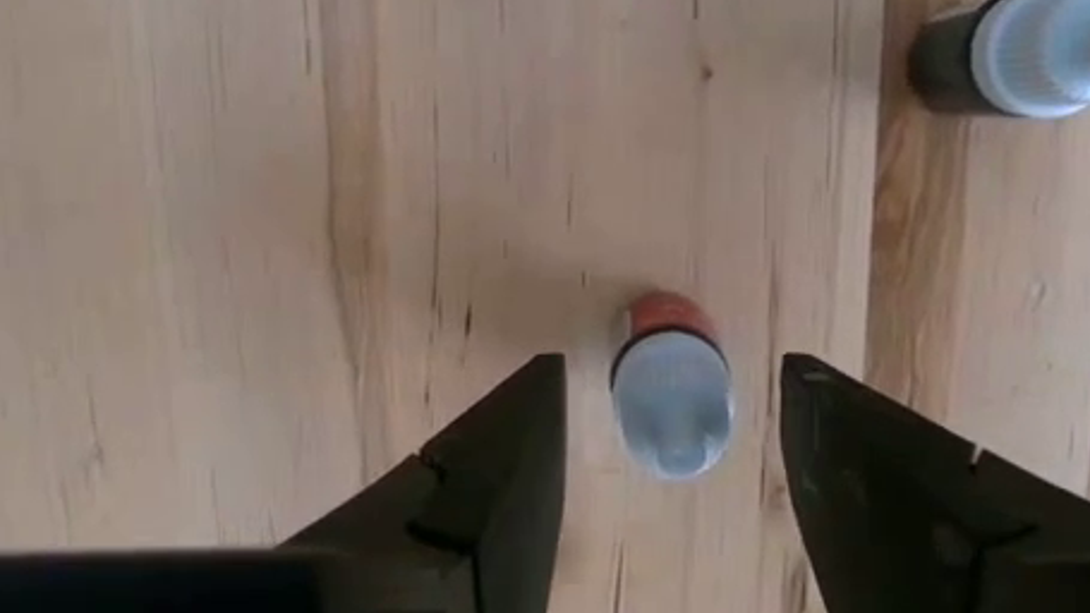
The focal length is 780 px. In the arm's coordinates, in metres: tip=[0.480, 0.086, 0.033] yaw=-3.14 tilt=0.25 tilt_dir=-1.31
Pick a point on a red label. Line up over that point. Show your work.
Red label: pixel (667, 314)
Going straight down, the gripper lands at: (683, 383)
Gap right in the image ≈ -0.002 m
Gap up in the image ≈ 0.006 m
Image right, in the arm's axes = (cos(yaw), sin(yaw)) = (cos(-3.14), sin(-3.14)) = (-1.000, -0.002)
Image up, in the arm's axes = (-sin(yaw), cos(yaw)) = (0.002, -1.000)
Move = gap right · image right + gap up · image up = -0.002 · (-1.000, -0.002) + 0.006 · (0.002, -1.000) = (0.002, -0.006) m
Target = tip + move = (0.480, 0.086) + (0.002, -0.006) = (0.482, 0.080) m
Distance to move = √(0.002² + (-0.006)²) = 0.006 m
Lined up before moving (within 0.02 m)? 0.006 < 0.02, so yes
